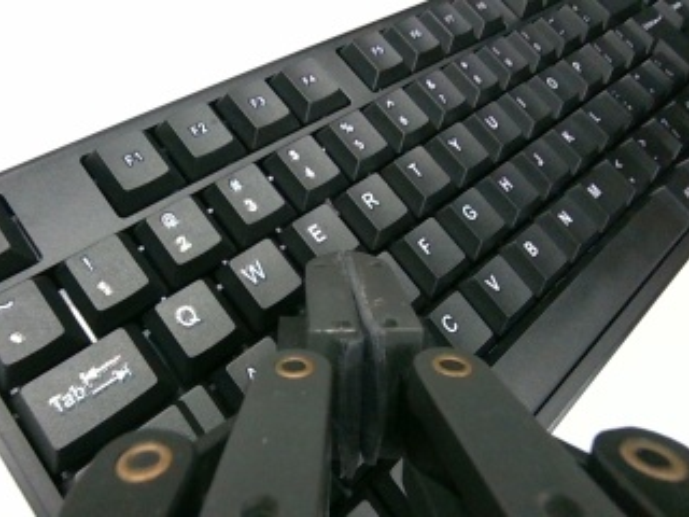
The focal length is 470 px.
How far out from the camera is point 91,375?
0.088 metres

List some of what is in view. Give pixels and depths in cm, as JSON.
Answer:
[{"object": "keyboard", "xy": [496, 162], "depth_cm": 15.4}]

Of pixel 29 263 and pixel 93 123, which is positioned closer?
pixel 29 263

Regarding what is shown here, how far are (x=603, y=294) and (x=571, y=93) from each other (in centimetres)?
7.7

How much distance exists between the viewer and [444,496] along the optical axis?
63 millimetres

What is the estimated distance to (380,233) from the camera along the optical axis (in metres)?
0.123

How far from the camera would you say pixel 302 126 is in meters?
0.134

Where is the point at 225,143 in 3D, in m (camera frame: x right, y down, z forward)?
(-0.031, -0.029, 0.117)

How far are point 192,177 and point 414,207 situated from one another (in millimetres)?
60

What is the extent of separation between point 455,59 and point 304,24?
6.0cm

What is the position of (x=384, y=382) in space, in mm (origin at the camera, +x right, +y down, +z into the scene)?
(6, 20, 76)

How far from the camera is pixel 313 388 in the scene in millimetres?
65

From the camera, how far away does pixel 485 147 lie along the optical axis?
152 millimetres

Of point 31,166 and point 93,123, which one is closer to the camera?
point 31,166

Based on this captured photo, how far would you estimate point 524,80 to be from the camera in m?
0.177

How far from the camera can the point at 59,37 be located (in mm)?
143

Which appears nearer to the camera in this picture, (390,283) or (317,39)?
(390,283)

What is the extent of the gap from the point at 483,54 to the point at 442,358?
135mm
